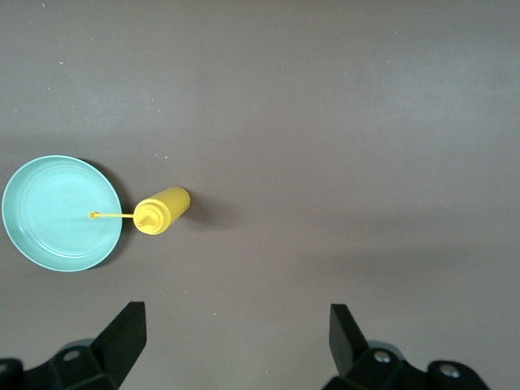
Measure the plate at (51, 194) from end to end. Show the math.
Real size ≈ 20.0 cm
Endpoints: (18, 170), (105, 257)
Size in pixels = √((105 − 18)² + (257 − 170)²) = 123 px
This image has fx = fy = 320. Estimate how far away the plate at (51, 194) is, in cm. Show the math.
Depth = focal length × real size ÷ size in pixels = 320 × 20.0 ÷ 123 = 52.0 cm
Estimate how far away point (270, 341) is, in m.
0.58
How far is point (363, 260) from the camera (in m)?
0.56
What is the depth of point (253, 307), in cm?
57.4
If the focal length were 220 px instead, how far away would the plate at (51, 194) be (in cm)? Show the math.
Depth = focal length × real size ÷ size in pixels = 220 × 20.0 ÷ 123 = 35.8 cm
